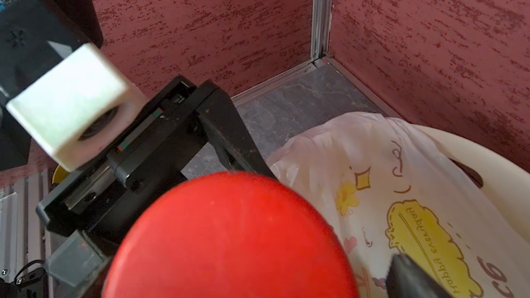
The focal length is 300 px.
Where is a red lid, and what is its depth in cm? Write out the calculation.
Pixel: (230, 293)
Opposite edges: (108, 276), (352, 276)
Span in the image = 352 - 108 = 244 px
Real span ≈ 5.8 cm
Depth = focal length * real span / span in the image = 300 * 5.8 / 244 = 7.1 cm
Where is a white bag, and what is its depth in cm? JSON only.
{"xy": [392, 195], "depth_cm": 30.4}
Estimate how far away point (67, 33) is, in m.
0.096
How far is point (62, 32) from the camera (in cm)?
9.6
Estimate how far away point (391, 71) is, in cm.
65.6
